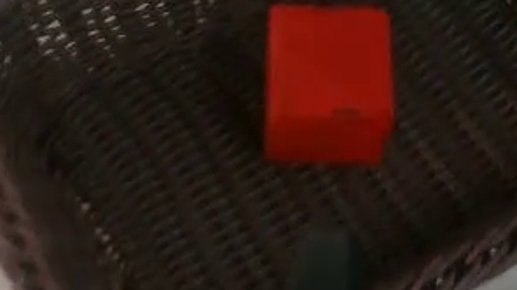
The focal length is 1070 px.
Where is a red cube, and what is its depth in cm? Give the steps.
Pixel: (330, 89)
Edges: (329, 162), (332, 7)
Apparent size = sqrt((332 - 329)^2 + (162 - 7)^2) = 155 px
True size ≈ 6.5 cm
Distance from the camera = focal length * true size / apparent size = 1070 * 6.5 / 155 = 44.9 cm
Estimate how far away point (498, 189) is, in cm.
45.8
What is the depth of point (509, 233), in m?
0.395
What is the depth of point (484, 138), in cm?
46.9
